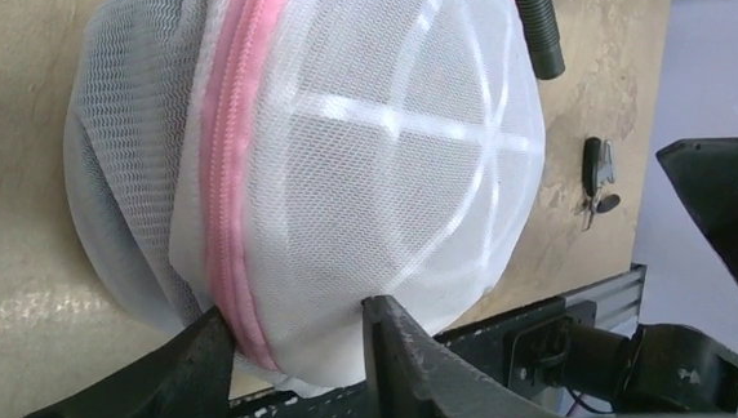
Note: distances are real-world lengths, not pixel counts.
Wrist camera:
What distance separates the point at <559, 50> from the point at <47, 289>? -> Approximately 381 millimeters.
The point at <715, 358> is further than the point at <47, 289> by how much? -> Approximately 258 millimeters.
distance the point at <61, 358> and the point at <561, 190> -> Approximately 449 millimeters.
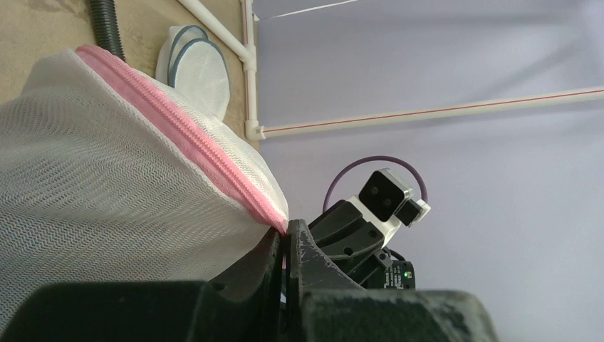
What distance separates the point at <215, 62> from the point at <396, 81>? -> Approximately 495 millimeters.
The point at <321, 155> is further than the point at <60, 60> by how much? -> Approximately 711 millimeters.
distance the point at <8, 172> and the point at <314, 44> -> Approximately 863 millimeters.
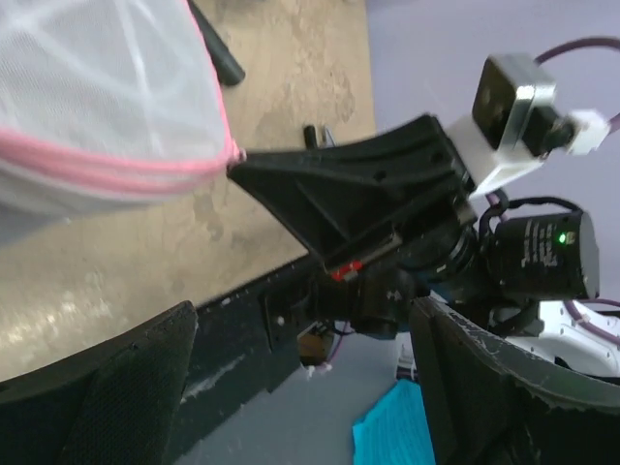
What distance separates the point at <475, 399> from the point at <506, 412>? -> Approximately 17 millimeters.
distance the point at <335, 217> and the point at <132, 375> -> Approximately 161 millimeters.
